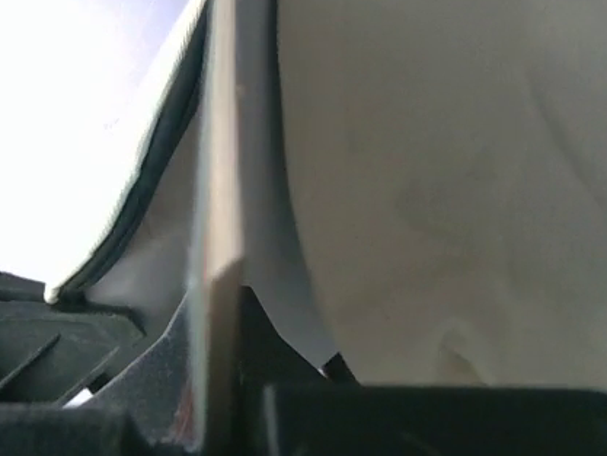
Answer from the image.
What's the range from the camera to the point at (332, 26)?
Answer:
about 17.8 centimeters
Please report the distance between the lens and the point at (120, 76).
Answer:
about 60.5 centimeters
Which object lies further away from the lens, the point at (430, 254) or the point at (53, 153)?
Answer:
the point at (53, 153)
Estimate the camera's range to the point at (131, 0).
Answer:
about 58.2 centimeters
